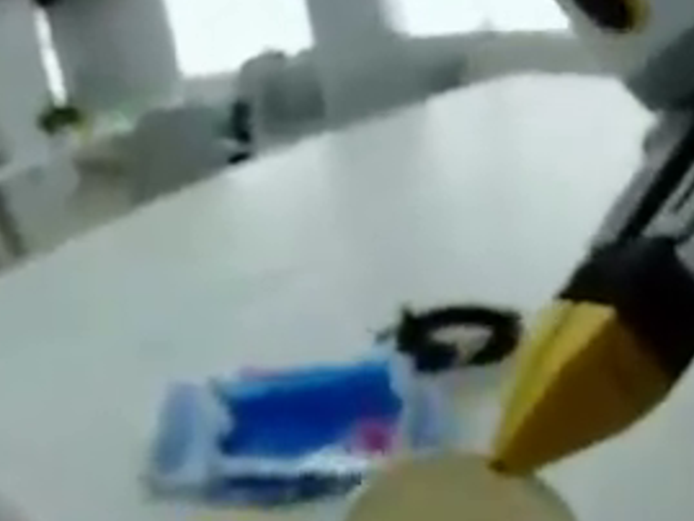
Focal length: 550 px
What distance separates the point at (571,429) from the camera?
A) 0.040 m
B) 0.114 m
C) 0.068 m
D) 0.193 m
B) 0.114 m
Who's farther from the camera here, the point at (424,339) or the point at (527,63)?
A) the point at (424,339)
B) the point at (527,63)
B) the point at (527,63)
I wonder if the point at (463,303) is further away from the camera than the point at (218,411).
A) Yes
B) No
A) Yes
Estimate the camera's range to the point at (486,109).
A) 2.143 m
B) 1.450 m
B) 1.450 m
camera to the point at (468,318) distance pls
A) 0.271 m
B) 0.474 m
B) 0.474 m
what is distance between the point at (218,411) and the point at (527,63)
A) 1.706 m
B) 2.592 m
B) 2.592 m
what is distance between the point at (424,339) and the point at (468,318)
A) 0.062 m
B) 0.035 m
A) 0.062 m
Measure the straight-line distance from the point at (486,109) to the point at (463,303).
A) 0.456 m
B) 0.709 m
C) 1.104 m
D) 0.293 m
C) 1.104 m
